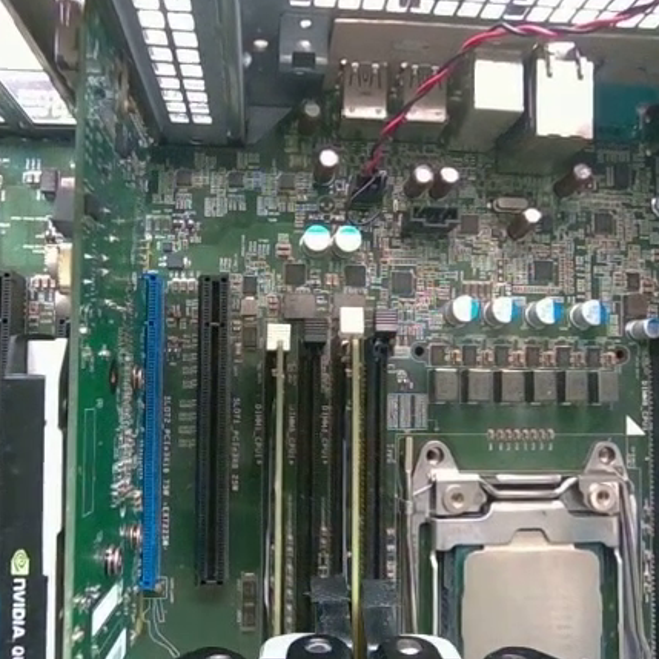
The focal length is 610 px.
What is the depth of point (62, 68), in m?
0.122
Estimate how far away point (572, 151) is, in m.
0.177
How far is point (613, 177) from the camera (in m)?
0.199
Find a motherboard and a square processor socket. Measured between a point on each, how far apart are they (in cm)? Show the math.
Motherboard: pixel (438, 241), depth ≈ 19.3 cm
Square processor socket: pixel (523, 573), depth ≈ 18.2 cm
Gap across the image ≈ 10.5 cm
Depth gap = 19.3 − 18.2 = 1.1 cm
Total distance = √(gap across the image² + depth gap²) = √(10.5² + 1.1²) = 10.6 cm
